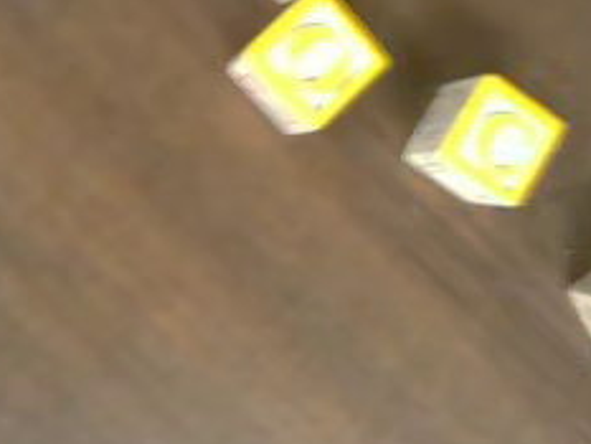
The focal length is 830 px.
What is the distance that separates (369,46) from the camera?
0.237m

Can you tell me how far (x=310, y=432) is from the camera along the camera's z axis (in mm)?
271

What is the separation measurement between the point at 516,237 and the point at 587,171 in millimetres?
35

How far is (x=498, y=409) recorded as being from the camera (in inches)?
11.23

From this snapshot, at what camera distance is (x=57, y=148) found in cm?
24.7

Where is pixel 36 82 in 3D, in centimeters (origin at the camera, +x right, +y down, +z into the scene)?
(-7.9, -4.2, 24.5)

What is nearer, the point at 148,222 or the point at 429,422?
the point at 148,222

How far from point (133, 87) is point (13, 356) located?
0.090 meters

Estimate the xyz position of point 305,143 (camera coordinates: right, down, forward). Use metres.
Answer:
(0.003, -0.025, 0.265)

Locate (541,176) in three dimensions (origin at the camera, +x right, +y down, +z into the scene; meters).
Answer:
(0.083, -0.016, 0.284)

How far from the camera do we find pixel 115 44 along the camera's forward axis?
250mm

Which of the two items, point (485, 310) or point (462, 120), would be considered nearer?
point (462, 120)

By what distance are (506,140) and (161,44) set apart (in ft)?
0.359

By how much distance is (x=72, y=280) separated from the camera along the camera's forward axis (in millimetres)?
251

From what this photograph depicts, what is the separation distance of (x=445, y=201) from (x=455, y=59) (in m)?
0.047

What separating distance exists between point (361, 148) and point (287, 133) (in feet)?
0.082

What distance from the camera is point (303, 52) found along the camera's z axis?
0.235m

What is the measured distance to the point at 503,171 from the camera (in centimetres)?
24.9

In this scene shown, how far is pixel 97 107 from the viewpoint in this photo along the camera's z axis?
0.249 metres

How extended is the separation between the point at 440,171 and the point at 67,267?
12.0 centimetres
